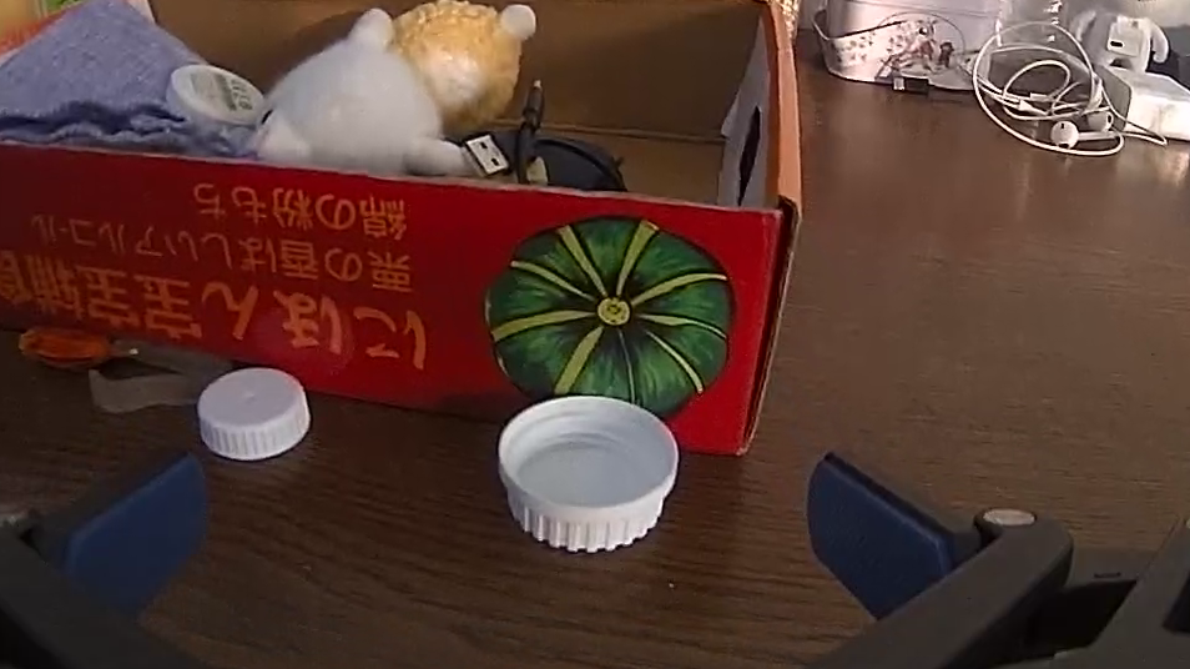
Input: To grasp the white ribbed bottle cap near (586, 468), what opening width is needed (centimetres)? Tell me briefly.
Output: 4 cm wide.
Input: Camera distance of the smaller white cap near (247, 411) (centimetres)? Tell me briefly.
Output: Close to 23 cm.
